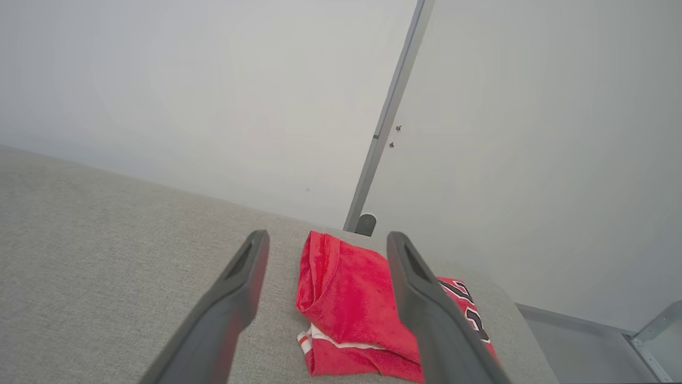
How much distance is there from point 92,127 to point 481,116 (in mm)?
812

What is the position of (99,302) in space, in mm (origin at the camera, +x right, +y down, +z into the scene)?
(-213, 98, 248)

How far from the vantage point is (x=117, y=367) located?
0.213 metres

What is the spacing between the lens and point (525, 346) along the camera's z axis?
0.372 meters

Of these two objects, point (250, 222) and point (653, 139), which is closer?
point (250, 222)

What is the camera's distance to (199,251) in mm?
330

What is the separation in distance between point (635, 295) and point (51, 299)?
4.252 feet

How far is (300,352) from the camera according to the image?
269 mm

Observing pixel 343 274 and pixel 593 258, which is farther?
pixel 593 258

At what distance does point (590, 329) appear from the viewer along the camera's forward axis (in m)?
1.014

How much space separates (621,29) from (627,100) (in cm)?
14.6

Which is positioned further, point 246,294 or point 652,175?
point 652,175

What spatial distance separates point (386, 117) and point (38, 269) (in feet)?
1.743

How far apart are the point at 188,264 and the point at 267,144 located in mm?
331

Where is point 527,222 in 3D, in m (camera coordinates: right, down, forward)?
(0.461, 0.077, 0.762)

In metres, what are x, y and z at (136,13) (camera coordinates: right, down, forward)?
(-0.350, -0.306, 0.477)

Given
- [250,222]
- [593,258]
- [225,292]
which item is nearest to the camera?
[225,292]

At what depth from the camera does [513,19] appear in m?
0.536

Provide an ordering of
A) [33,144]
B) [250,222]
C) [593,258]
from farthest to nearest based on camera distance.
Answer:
[593,258]
[33,144]
[250,222]

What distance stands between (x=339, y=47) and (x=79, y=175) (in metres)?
0.441

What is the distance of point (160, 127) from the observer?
578 millimetres

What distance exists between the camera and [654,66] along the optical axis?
1.914 feet

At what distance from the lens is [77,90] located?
0.545 meters
